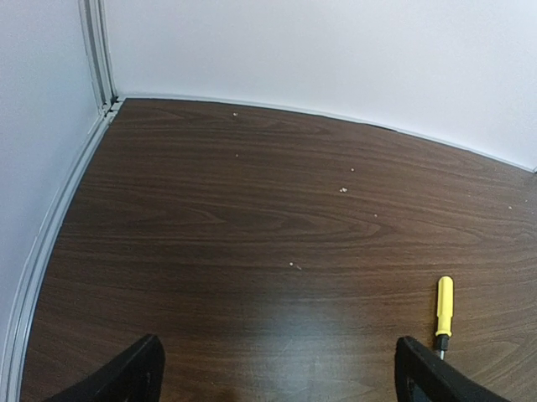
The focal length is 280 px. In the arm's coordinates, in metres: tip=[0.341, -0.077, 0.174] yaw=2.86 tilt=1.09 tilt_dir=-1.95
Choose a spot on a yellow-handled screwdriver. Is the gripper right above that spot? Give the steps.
Yellow-handled screwdriver: at (445, 310)
Where the gripper would land: (244, 379)
Gap right in the image ~ 0.230 m
Gap up in the image ~ 0.064 m
Image right, in the arm's axes = (cos(yaw), sin(yaw)) = (cos(2.86), sin(2.86)) = (-0.961, 0.278)
Image up, in the arm's axes = (-sin(yaw), cos(yaw)) = (-0.278, -0.961)
Move = gap right * image right + gap up * image up = 0.230 * (-0.961, 0.278) + 0.064 * (-0.278, -0.961) = (-0.239, 0.002) m
Goal = tip + move = (0.341, -0.077) + (-0.239, 0.002) = (0.102, -0.075) m
Length of the move = sqrt((-0.239)**2 + 0.002**2) = 0.239 m
Lined up (within 0.02 m)? 0.239 >= 0.02, so no
